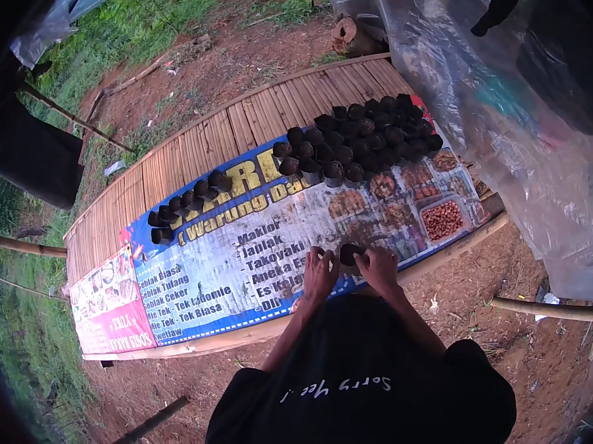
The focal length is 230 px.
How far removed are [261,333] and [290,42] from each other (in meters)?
3.154

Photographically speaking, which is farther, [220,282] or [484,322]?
[484,322]

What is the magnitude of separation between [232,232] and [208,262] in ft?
0.452

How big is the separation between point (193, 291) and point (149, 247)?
28.7 cm

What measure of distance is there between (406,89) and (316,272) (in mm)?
789

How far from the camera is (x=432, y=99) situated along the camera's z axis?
0.767m

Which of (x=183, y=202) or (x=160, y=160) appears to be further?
(x=160, y=160)

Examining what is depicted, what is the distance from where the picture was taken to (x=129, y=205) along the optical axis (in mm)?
878

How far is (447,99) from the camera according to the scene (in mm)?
733

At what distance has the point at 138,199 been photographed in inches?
34.20

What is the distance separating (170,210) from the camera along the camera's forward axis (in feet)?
2.409

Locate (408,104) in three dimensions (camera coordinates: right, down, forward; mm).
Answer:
(380, -409, 639)

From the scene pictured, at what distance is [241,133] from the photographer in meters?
0.801

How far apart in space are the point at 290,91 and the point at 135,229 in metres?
0.896

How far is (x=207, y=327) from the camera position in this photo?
703mm

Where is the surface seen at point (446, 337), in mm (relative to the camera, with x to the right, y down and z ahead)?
(1052, 831, 1200)

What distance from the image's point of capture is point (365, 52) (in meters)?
0.864

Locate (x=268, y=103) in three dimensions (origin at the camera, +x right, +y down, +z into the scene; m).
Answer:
(-0.116, -0.467, 0.808)

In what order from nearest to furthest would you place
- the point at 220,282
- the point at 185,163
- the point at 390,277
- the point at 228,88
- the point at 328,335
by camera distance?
the point at 328,335
the point at 390,277
the point at 220,282
the point at 185,163
the point at 228,88

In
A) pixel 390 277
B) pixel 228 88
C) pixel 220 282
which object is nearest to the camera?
pixel 390 277

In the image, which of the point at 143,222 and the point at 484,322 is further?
the point at 484,322

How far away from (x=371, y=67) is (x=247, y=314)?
1074 mm

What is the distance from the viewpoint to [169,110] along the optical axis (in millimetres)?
2309
